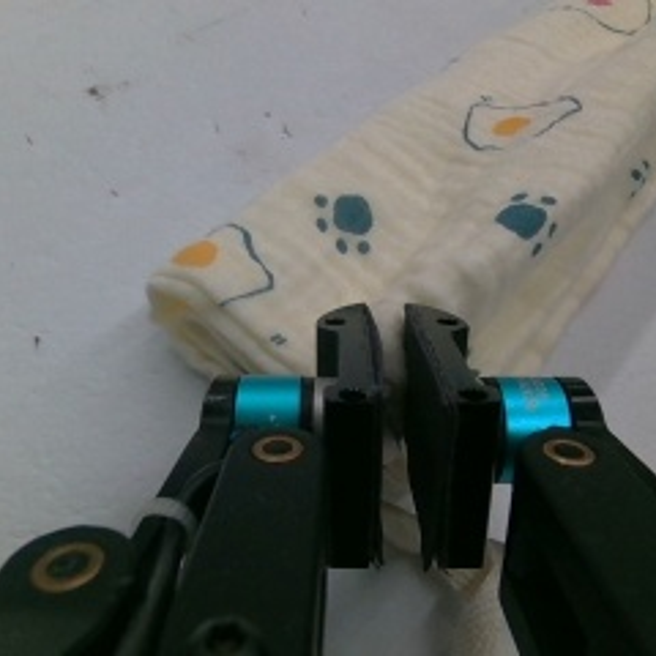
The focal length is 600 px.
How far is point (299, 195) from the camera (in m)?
0.13
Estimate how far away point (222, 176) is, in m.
0.17
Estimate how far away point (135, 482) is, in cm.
11.7
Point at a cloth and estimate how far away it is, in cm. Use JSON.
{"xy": [466, 211], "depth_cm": 13.4}
